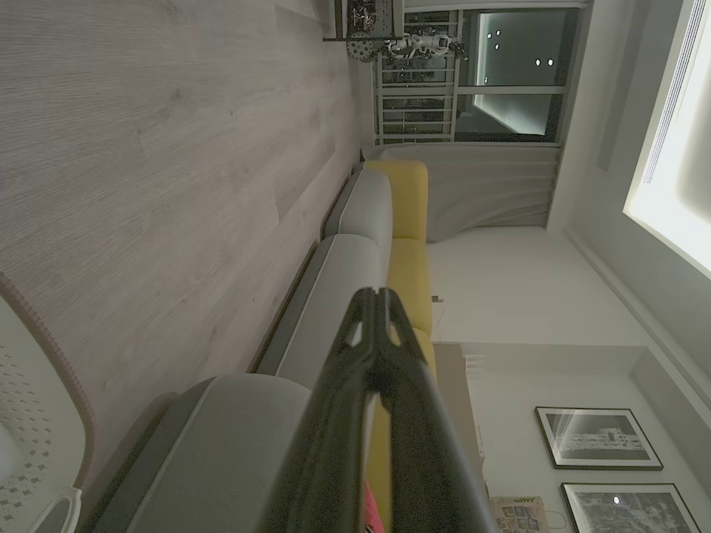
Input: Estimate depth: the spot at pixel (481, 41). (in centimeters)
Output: The spot at pixel (481, 41) has a depth from the camera of 343.9 cm.
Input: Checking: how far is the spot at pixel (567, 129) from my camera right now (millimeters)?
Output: The spot at pixel (567, 129) appears at a camera distance of 3444 mm.
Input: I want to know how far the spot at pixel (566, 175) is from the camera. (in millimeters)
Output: The spot at pixel (566, 175) lies at roughly 3655 mm from the camera.
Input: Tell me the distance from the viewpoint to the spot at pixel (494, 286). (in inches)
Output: The depth of the spot at pixel (494, 286) is 123.3 in.
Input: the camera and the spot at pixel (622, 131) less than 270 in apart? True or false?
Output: true
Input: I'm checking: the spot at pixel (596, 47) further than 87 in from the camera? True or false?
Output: true
